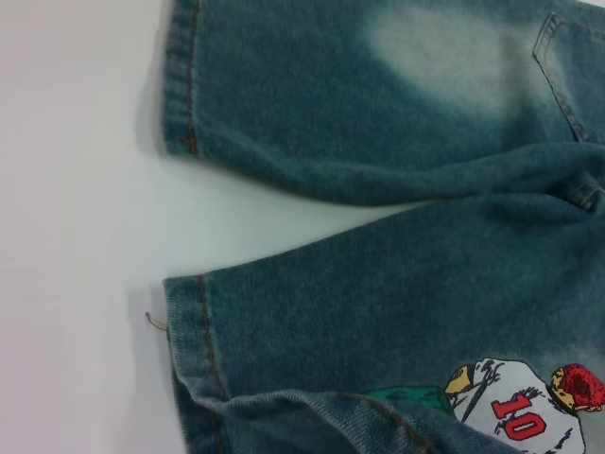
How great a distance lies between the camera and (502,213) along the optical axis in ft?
1.083

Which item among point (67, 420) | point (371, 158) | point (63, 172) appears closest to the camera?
point (67, 420)

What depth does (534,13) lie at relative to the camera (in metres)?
0.447

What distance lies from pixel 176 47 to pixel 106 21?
0.125 feet

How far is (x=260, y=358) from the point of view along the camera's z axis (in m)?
0.248

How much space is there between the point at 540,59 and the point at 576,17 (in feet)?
0.273

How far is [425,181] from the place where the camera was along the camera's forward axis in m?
0.319

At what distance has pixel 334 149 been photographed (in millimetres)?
315

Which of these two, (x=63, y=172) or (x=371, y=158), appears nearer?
(x=63, y=172)

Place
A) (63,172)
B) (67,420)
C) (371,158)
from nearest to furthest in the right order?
(67,420) → (63,172) → (371,158)

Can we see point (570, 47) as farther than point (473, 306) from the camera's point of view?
Yes

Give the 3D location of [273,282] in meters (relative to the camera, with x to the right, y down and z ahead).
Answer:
(-0.010, 0.024, 0.267)

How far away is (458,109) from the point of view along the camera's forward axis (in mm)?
366

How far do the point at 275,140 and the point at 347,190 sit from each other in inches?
1.82

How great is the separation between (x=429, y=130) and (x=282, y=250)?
13.3cm

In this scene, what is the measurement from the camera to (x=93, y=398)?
0.217 m

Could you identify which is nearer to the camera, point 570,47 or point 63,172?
point 63,172

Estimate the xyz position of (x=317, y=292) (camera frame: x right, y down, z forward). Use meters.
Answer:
(0.010, 0.030, 0.272)

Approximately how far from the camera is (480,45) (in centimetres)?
40.5

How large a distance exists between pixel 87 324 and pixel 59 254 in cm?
3.3

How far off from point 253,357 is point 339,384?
0.041 metres

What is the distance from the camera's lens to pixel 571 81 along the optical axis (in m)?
0.418

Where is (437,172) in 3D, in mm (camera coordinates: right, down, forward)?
(80, -32, 326)
